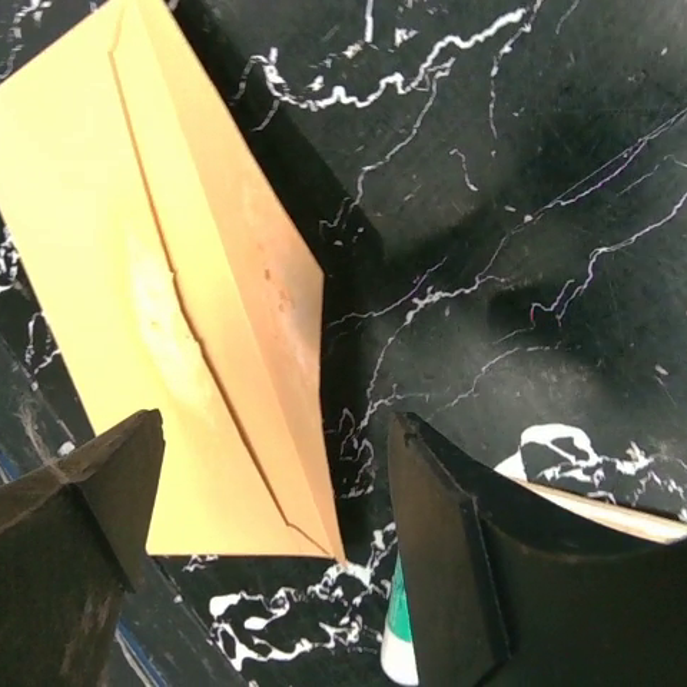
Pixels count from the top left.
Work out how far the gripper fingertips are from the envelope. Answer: ~113 millimeters
